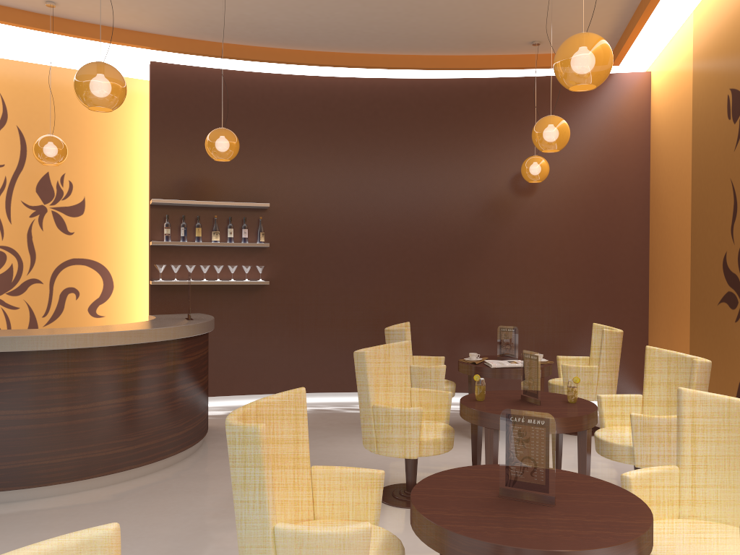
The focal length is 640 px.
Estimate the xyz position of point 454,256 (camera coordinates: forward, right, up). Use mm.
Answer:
(7543, 999, 242)

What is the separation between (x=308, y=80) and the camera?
7.45 m

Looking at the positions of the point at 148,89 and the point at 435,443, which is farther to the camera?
the point at 148,89

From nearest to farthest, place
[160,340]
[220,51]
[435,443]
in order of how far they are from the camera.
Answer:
[435,443], [160,340], [220,51]

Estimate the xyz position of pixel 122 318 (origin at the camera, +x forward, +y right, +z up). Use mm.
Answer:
(7566, -2922, -482)

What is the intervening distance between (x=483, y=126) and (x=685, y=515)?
548 centimetres

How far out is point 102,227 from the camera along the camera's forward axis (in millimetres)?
7445

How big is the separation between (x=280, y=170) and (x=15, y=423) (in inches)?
161

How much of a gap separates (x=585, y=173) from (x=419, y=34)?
8.11ft

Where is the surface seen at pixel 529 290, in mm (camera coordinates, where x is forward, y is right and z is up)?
(7462, 1855, -147)

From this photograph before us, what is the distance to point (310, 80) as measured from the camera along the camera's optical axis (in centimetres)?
745

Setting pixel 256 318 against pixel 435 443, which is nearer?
pixel 435 443

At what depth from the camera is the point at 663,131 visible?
21.9 ft

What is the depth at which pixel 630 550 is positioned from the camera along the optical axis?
2042 mm

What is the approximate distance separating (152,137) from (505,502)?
19.4 ft

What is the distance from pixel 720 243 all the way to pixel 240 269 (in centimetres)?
481

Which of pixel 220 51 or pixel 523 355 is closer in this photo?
pixel 523 355

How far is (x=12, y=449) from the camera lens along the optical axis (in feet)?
13.7

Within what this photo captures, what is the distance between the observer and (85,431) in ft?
14.4

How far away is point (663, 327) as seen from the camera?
6.66 meters

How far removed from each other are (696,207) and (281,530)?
4913 millimetres

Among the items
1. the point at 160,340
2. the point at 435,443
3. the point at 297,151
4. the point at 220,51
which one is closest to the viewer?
the point at 435,443

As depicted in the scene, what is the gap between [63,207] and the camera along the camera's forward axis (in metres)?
7.23
